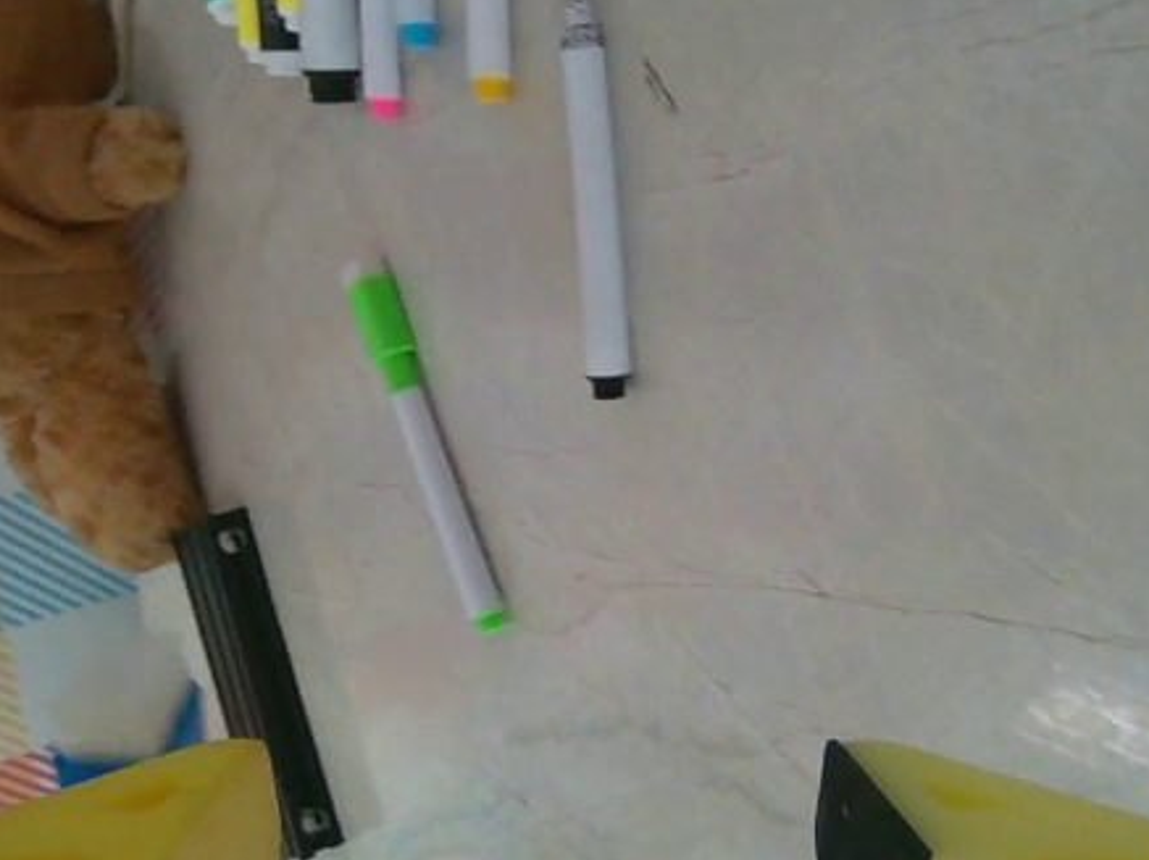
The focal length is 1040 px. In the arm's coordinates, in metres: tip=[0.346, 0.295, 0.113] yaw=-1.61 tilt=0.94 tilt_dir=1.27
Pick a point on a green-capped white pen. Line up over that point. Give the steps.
Green-capped white pen: pixel (432, 464)
Where the gripper would land: (1088, 534)
Offset right in the image ≈ -0.180 m
Offset up in the image ≈ -0.033 m (as if seen from straight overhead; perspective puts the point's pixel above the landing spot)
Image right, in the arm's axes = (cos(yaw), sin(yaw)) = (cos(-1.61), sin(-1.61)) = (-0.039, -0.999)
Image up, in the arm's axes = (-sin(yaw), cos(yaw)) = (0.999, -0.039)
Move = offset right · image right + offset up · image up = -0.180 · (-0.039, -0.999) + (-0.033) · (0.999, -0.039) = (-0.026, 0.181) m
New position = tip + move = (0.346, 0.295) + (-0.026, 0.181) = (0.320, 0.476) m
Length of the move = √((-0.026)² + 0.181²) = 0.183 m
Lined up to begin with (within 0.02 m)? 0.183 ≥ 0.02, so no
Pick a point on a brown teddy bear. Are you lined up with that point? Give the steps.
Brown teddy bear: pixel (3, 190)
Where the gripper would land: (1088, 534)
Offset right in the image ≈ -0.408 m
Offset up in the image ≈ 0.039 m
Image right, in the arm's axes = (cos(yaw), sin(yaw)) = (cos(-1.61), sin(-1.61)) = (-0.039, -0.999)
Image up, in the arm's axes = (-sin(yaw), cos(yaw)) = (0.999, -0.039)
Move = offset right · image right + offset up · image up = -0.408 · (-0.039, -0.999) + 0.039 · (0.999, -0.039) = (0.055, 0.406) m
New position = tip + move = (0.346, 0.295) + (0.055, 0.406) = (0.401, 0.701) m
Length of the move = √(0.055² + 0.406²) = 0.410 m
Lined up (within 0.02 m)? 0.410 ≥ 0.02, so no
